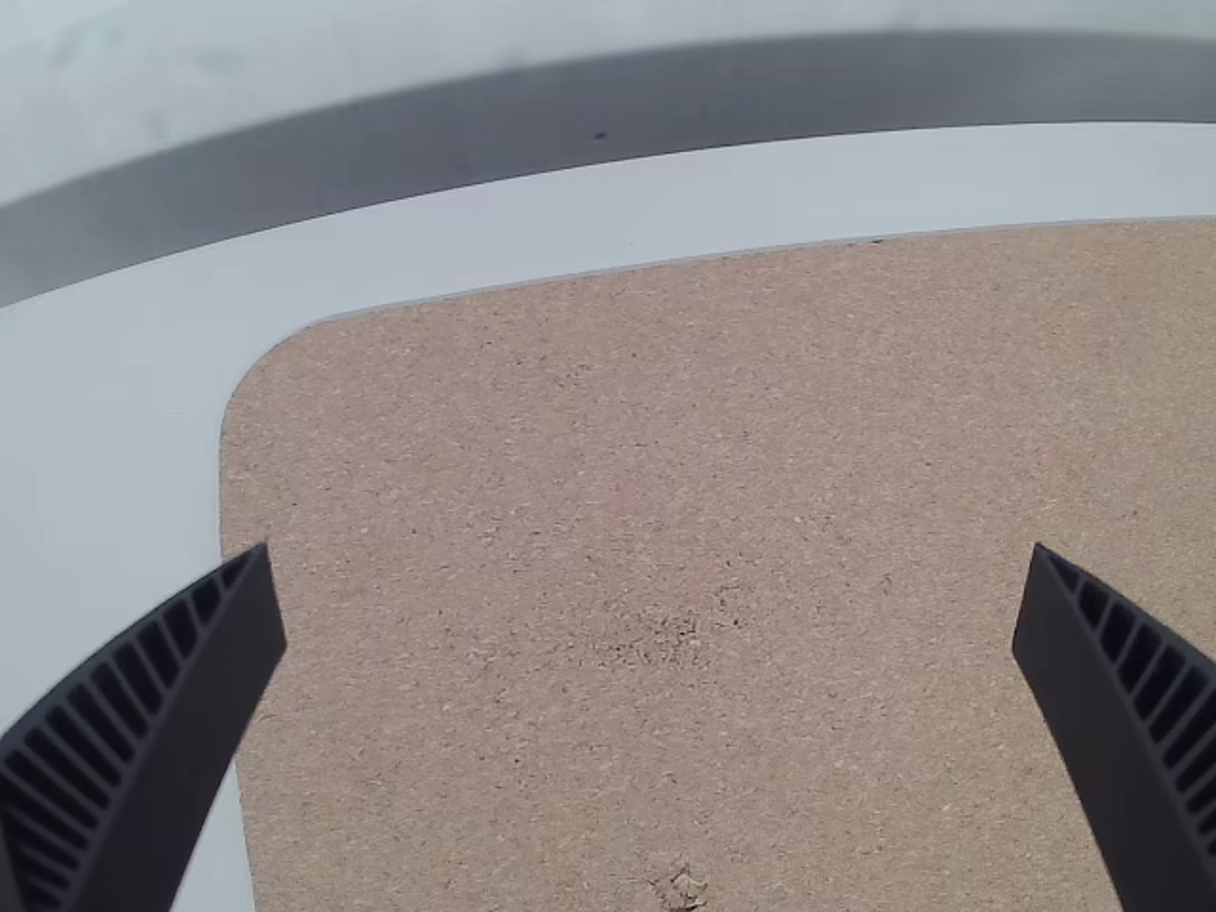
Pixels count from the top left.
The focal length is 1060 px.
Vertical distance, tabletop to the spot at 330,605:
0.0 inches.
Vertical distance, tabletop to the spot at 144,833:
7.4 inches.
